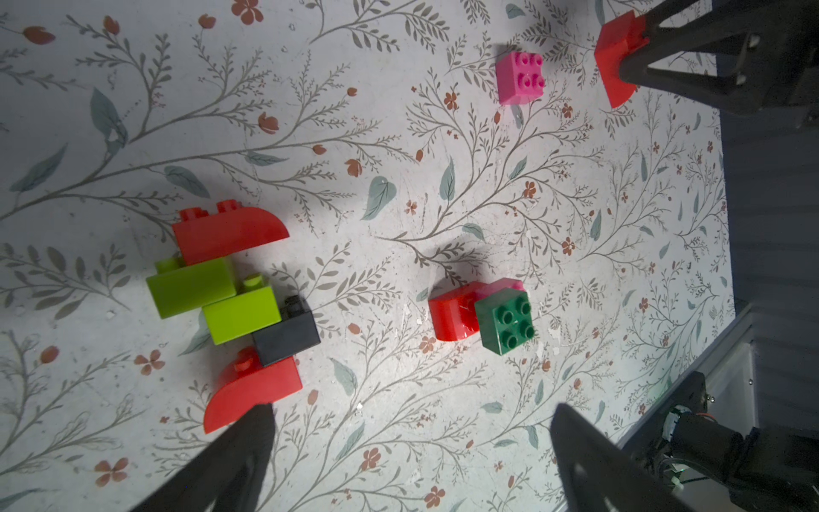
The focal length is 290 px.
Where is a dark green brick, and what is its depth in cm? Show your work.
Position in the image: (504, 310)
Edges: (479, 326), (530, 316)
Span in the image = √((530 - 479)² + (326 - 316)²) = 52 px
True span ≈ 3.6 cm
Depth = focal length · true span / span in the image = 290 · 3.6 / 52 = 20.1 cm
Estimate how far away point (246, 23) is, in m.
0.165
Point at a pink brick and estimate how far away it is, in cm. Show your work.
Position in the image: (521, 82)
Edges: (496, 79), (542, 76)
Span in the image = √((542 - 496)² + (79 - 76)²) = 46 px
True span ≈ 3.7 cm
Depth = focal length · true span / span in the image = 290 · 3.7 / 46 = 23.3 cm
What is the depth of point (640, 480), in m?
0.063
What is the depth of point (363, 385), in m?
0.207
